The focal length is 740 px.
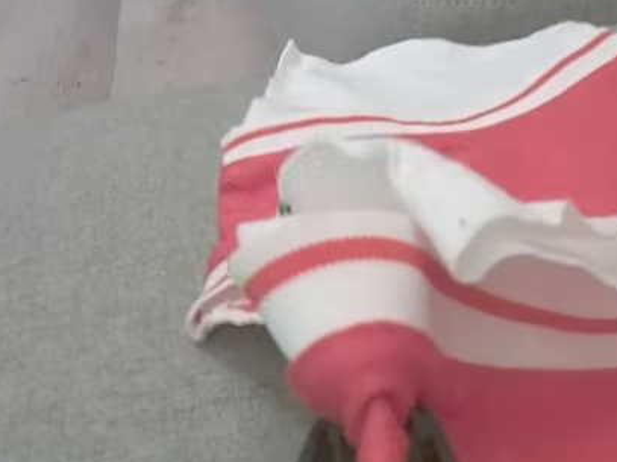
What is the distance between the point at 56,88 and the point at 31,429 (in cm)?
112.8

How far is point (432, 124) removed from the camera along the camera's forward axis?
0.829 ft

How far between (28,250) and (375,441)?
180 millimetres

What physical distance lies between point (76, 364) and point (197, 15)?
4.274 feet

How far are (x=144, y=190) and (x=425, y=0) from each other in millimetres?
326

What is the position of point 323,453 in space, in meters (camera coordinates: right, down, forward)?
(0.002, 0.027, 0.089)

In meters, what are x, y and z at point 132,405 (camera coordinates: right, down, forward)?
(-0.041, 0.041, 0.174)

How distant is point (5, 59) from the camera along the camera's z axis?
1.337 meters

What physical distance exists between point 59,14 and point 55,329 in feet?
4.579

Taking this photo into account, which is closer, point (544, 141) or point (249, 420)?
point (249, 420)

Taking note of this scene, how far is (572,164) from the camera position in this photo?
0.732ft

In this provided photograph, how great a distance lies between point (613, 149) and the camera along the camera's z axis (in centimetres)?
22.8

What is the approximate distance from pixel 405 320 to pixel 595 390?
6.0 cm

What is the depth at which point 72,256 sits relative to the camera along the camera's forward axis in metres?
0.229

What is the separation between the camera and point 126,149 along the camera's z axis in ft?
0.961

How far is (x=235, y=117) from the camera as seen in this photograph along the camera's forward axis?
0.308 metres

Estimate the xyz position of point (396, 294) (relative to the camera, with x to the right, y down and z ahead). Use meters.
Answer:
(0.011, 0.008, 0.091)

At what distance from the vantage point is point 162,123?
31.2cm

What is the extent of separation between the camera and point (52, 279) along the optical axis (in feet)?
0.724
